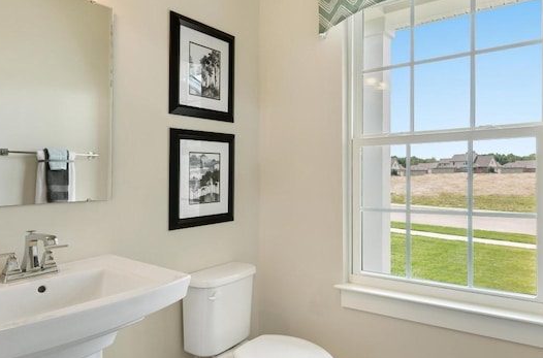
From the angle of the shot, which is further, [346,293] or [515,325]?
[346,293]

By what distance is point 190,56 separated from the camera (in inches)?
73.1

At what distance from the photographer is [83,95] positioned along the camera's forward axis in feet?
4.87

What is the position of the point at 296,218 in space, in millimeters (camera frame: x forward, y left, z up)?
(2114, -144, -221)

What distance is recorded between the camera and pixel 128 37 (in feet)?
5.28

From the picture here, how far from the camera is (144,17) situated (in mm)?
1663

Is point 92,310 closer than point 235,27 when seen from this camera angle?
Yes

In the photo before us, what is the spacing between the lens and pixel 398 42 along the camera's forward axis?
1.87m

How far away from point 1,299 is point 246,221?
4.11 ft

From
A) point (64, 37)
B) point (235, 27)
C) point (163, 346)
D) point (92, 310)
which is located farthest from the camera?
point (235, 27)

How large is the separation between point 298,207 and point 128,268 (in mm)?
1010

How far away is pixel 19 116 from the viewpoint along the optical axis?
52.0 inches

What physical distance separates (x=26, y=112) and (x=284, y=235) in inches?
53.6

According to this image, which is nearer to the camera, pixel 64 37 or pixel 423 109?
pixel 64 37

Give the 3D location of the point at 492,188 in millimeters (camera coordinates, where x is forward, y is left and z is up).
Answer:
(1607, -960, -41)

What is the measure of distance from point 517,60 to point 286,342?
161cm

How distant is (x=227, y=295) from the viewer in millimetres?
1802

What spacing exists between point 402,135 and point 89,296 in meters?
1.50

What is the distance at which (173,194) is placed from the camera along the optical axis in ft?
5.85

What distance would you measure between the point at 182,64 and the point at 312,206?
38.6 inches

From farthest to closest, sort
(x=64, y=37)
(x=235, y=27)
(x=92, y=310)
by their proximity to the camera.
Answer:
(x=235, y=27)
(x=64, y=37)
(x=92, y=310)

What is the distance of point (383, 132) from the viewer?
6.24 feet

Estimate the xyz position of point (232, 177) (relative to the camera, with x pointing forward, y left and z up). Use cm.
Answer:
(209, 21, 1)
